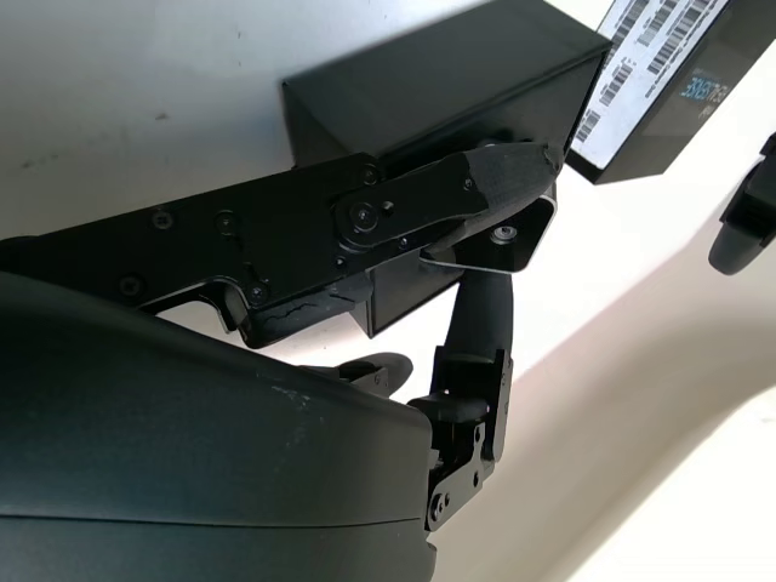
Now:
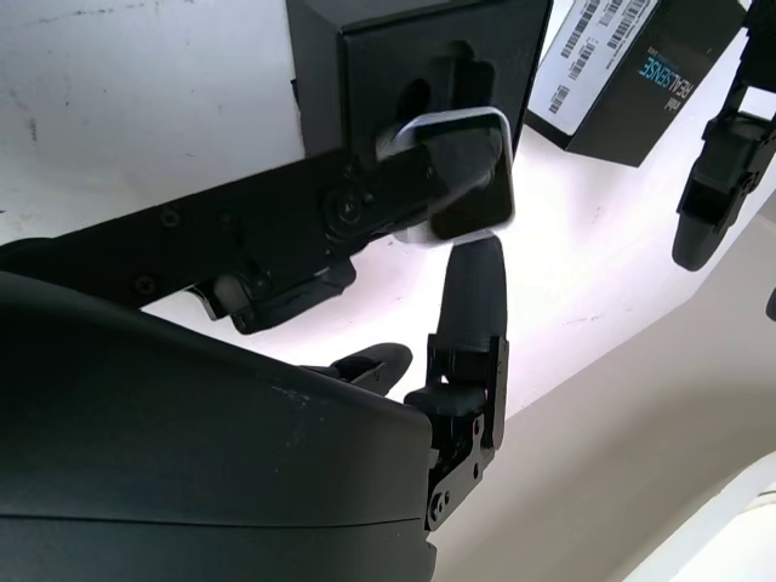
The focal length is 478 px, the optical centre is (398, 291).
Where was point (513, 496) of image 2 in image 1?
[513, 444]
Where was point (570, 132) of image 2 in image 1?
[601, 165]
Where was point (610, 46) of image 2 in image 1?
[651, 71]
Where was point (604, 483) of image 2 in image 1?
[599, 424]
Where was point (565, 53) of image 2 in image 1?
hidden
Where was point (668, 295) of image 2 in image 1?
[663, 246]
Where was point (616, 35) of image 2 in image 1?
[659, 58]
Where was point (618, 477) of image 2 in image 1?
[612, 417]
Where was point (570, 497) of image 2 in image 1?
[567, 440]
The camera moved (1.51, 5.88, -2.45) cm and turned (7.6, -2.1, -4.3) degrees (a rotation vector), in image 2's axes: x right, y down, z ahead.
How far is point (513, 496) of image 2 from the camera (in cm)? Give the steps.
Match in image 1: (513, 444)
Lens distortion: small
Without the rotation = (513, 444) rotated by (-7.6, 2.1, 4.3) degrees = (524, 529)
Shift in y = 529 - 496 = 33 px
Pixels from centre = 529 - 291 = 238 px
Depth = (focal length · move down - pixels from centre · move ahead) / shift = (478 · 5.88 - 238 · (-2.45)) / 33 = (2810.64 - (-583.1)) / 33 = 3393.74 / 33 = 102.8 cm
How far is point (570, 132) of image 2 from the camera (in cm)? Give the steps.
Match in image 1: (601, 165)
Lens distortion: small
Without the rotation = (601, 165) rotated by (-7.6, 2.1, 4.3) degrees = (623, 245)
Shift in y = 245 - 132 = 113 px
Pixels from centre = 245 - 291 = -46 px
Depth = (focal length · move down - pixels from centre · move ahead) / shift = (478 · 5.88 - (-46) · (-2.45)) / 113 = (2810.64 - 112.7) / 113 = 2697.94 / 113 = 23.9 cm
